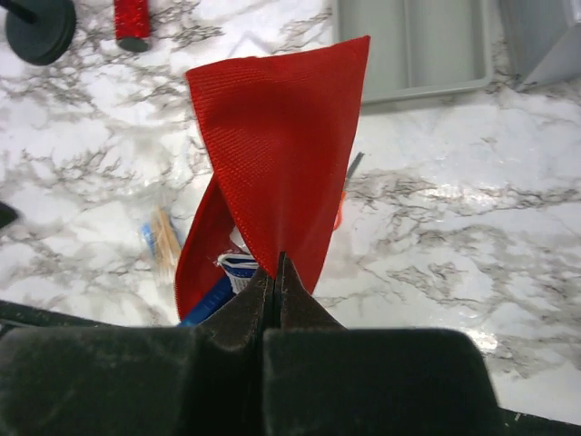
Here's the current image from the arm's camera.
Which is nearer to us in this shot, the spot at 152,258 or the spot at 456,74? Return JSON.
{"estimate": "spot at 456,74"}

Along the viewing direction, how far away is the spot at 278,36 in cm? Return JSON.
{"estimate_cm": 41.1}

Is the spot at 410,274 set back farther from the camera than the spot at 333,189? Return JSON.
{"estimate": true}

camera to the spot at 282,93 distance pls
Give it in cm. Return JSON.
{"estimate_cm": 11.9}

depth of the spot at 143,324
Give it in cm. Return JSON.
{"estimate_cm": 44.7}

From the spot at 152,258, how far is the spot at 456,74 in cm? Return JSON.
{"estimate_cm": 40.3}

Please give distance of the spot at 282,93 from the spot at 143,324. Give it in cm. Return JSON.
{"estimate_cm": 41.5}

